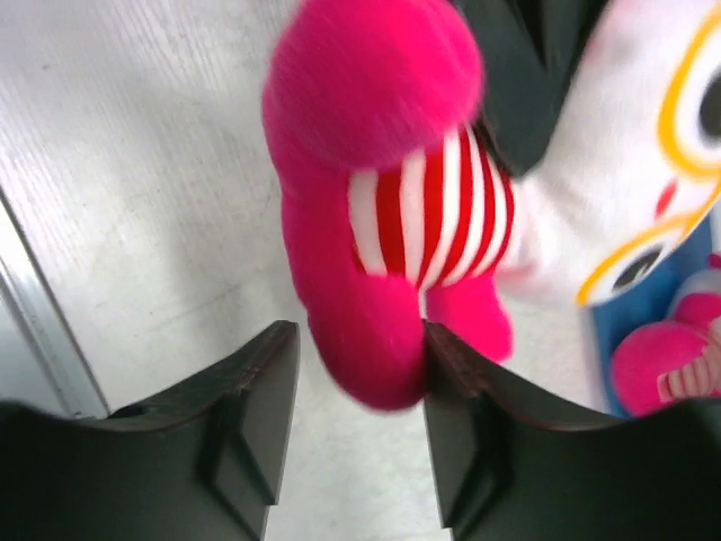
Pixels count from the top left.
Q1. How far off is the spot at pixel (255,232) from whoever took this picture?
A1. About 27.9 centimetres from the camera.

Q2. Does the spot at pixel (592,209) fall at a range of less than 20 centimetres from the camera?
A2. Yes

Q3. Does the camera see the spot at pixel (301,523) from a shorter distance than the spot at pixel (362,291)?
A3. No

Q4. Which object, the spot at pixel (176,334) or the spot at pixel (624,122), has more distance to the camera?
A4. the spot at pixel (176,334)

